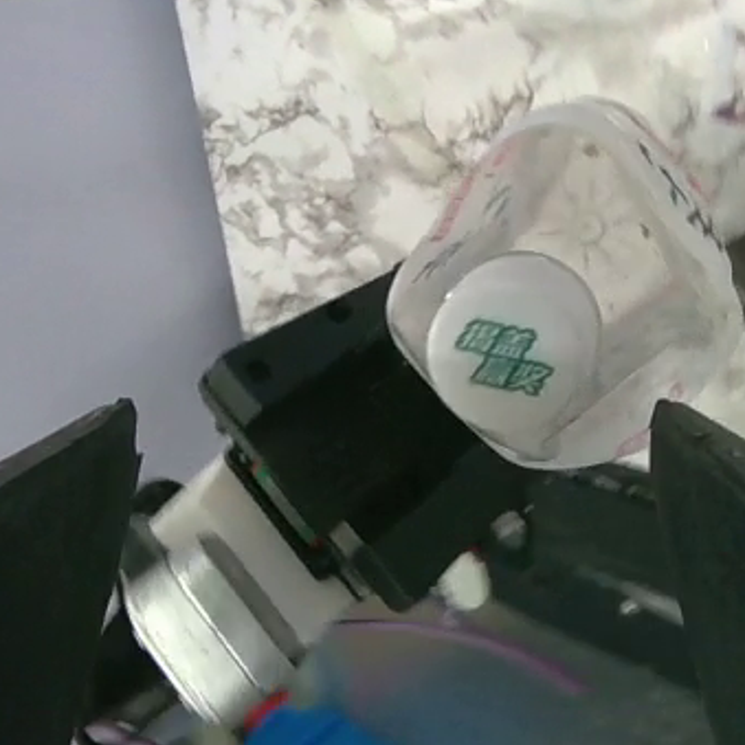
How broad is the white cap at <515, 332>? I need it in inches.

About 1.3 in

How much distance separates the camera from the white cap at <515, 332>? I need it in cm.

About 15.5 cm

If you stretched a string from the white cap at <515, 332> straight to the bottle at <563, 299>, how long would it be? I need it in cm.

About 1.1 cm

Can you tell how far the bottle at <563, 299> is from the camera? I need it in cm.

About 15.5 cm

